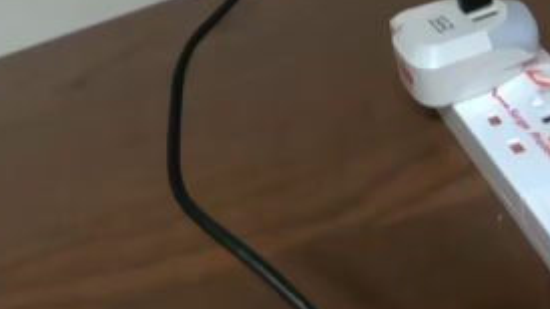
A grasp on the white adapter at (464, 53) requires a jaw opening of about 69 millimetres.
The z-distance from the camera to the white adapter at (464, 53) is 321 millimetres.
